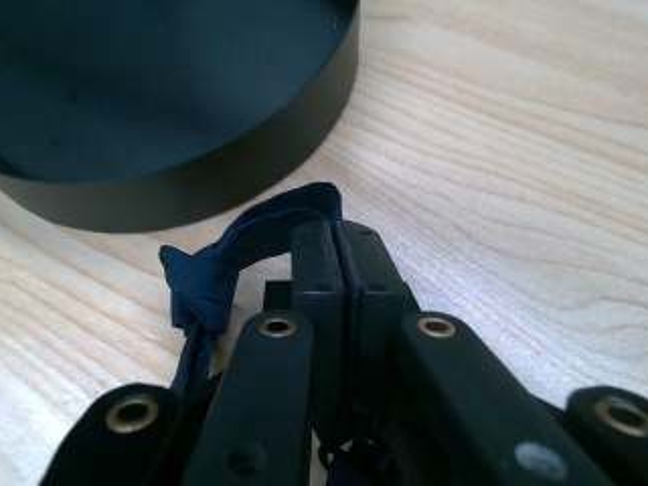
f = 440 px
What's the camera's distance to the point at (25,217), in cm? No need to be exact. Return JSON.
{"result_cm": 14}
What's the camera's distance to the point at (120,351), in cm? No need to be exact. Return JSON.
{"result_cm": 12}
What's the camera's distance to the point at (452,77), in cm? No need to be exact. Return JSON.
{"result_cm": 16}
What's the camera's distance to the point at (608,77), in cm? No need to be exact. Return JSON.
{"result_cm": 16}
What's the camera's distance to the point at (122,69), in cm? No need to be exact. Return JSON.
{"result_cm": 17}
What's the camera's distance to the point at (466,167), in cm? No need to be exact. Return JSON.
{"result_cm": 14}
